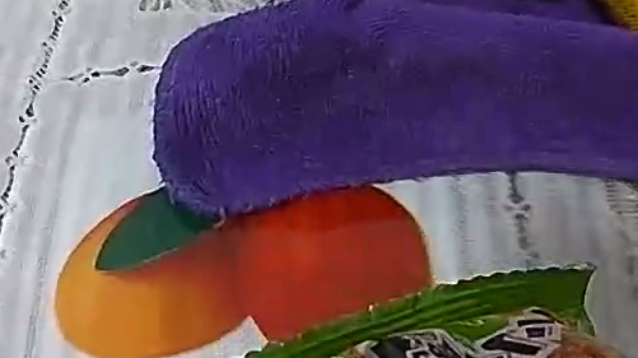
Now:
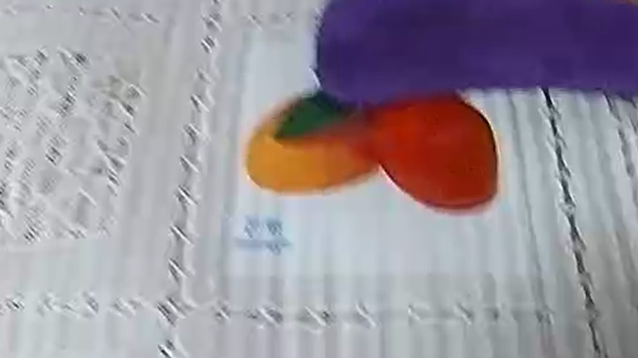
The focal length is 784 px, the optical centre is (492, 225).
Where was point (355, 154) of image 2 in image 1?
[213, 291]
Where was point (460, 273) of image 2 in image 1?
out of view
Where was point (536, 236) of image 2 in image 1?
out of view
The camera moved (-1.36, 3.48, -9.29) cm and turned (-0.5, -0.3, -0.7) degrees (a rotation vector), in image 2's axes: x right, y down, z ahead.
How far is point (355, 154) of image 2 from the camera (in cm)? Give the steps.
Same point in image 1: (213, 291)
Lens distortion: too large to triangulate
Depth by eye ≈ 25.1 cm
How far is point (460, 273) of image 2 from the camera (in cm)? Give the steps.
Same point in image 1: out of view, so can't triangulate
Depth by eye ≈ 23.5 cm
